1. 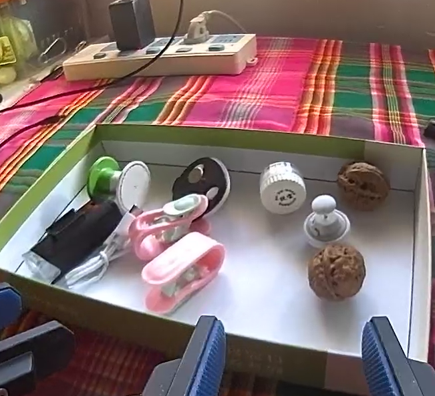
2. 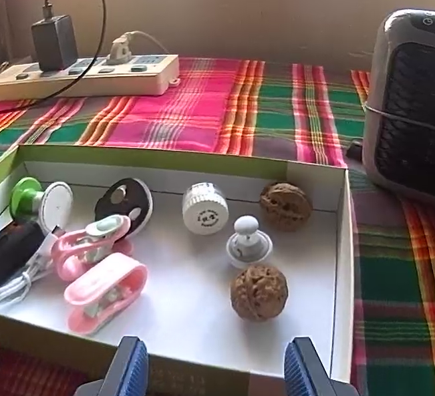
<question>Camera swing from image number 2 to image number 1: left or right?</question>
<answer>Left.</answer>
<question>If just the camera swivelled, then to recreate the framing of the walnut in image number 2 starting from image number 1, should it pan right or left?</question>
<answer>Right.</answer>
